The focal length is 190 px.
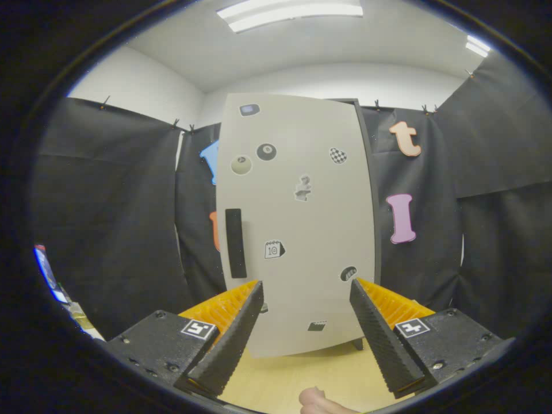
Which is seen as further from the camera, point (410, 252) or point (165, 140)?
point (165, 140)

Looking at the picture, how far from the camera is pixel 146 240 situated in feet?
2.847

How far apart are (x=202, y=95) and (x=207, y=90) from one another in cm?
12.8

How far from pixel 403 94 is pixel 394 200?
3.559 ft

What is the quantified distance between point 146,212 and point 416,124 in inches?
71.14

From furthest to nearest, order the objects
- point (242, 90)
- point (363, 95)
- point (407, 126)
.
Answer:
point (242, 90) → point (363, 95) → point (407, 126)

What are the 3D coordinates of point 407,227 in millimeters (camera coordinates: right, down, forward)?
(728, 136, 840)

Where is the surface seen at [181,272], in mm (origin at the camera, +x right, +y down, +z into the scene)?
(-635, 481, 1022)

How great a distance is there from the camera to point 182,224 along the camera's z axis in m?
1.076

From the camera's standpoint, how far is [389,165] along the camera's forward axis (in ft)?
2.967

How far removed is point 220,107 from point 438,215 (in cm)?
225.1

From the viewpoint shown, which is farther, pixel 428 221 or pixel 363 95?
pixel 363 95

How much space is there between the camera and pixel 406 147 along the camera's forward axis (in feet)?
2.833

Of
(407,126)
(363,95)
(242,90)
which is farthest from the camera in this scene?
(242,90)

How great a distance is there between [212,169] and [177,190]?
295mm

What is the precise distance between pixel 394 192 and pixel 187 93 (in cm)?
232.2

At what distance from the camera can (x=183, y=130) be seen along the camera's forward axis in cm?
116.2

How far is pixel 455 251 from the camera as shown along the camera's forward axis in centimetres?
67.6

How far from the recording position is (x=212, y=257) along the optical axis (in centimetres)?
102.0

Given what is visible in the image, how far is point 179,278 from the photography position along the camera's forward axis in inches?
39.28

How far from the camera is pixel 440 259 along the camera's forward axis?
2.371ft

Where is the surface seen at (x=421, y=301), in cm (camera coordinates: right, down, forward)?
(88.7, 69.8, 73.0)

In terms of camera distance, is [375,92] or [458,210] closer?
[458,210]
